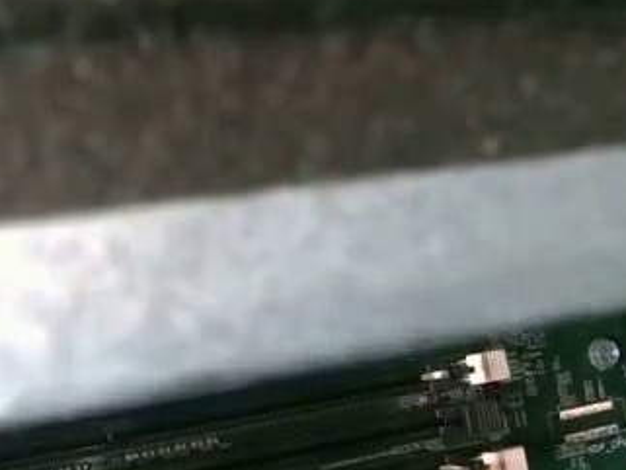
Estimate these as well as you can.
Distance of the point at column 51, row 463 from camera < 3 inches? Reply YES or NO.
NO.
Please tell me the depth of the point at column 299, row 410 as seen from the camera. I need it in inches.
6.6 inches.
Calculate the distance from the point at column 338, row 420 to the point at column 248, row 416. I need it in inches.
0.8 inches.
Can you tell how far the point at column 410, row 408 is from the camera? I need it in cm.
17.3 centimetres.
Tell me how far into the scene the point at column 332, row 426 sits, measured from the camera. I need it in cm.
16.9 centimetres.
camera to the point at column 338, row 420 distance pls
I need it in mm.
169 millimetres.
